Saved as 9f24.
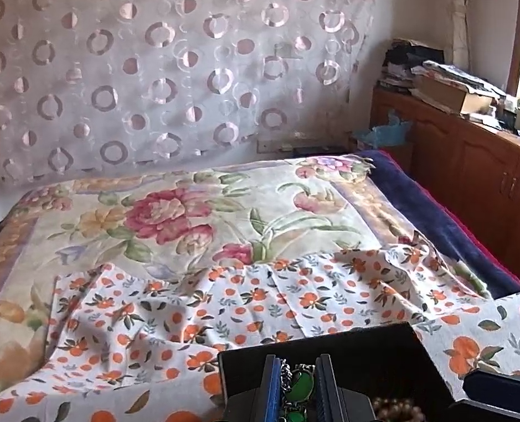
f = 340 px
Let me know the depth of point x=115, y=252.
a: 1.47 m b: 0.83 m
b
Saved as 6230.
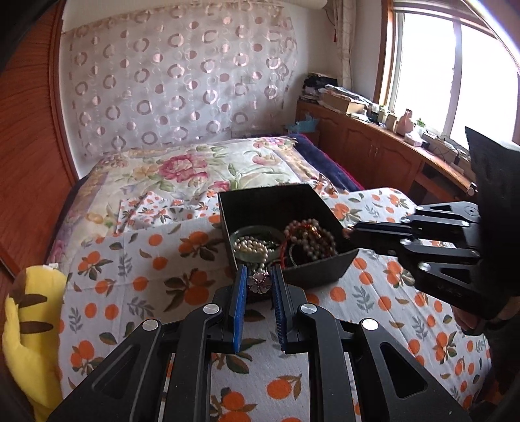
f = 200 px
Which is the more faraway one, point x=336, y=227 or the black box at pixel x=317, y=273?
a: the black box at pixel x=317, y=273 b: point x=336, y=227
b
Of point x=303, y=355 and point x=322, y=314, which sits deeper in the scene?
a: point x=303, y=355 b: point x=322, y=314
a
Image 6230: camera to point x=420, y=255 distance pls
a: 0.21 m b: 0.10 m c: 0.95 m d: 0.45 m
b
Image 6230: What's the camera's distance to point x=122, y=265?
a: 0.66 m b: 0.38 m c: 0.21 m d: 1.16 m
c
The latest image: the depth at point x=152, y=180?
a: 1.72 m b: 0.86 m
b
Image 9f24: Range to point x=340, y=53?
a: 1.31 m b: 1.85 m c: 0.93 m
b
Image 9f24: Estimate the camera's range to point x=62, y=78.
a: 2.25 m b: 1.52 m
b
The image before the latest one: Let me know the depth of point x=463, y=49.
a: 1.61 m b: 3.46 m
a
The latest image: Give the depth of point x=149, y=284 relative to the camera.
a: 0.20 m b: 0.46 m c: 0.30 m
a
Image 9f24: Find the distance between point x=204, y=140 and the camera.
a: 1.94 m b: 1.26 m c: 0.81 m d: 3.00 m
a
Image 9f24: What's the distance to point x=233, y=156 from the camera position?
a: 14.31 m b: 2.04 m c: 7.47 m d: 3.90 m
b
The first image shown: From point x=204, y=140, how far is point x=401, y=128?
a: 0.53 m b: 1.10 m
b
